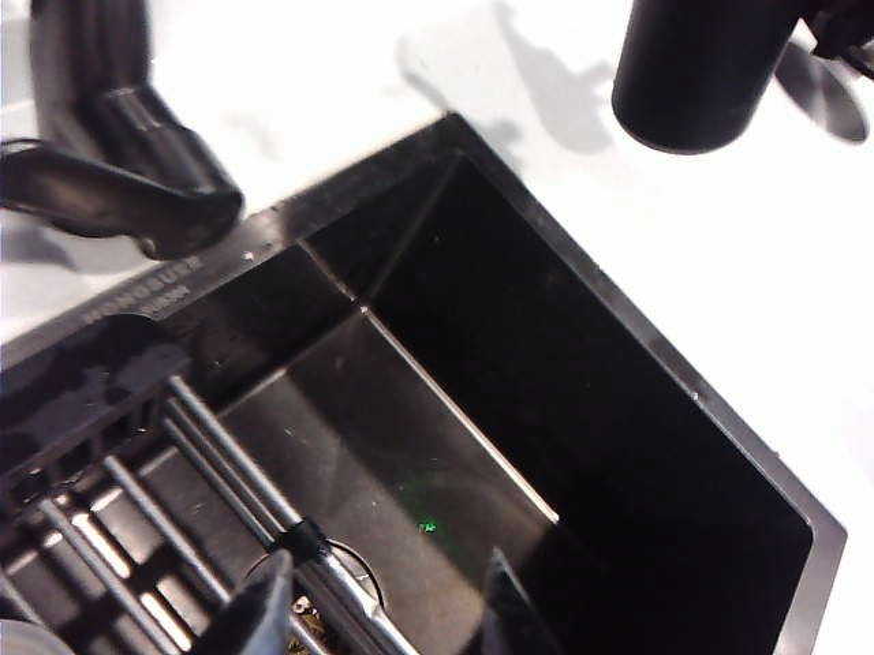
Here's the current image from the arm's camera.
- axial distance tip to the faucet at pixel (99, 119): 17 cm
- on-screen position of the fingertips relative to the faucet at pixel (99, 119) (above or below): below
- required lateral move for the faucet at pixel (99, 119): left
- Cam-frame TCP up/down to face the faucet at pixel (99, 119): up
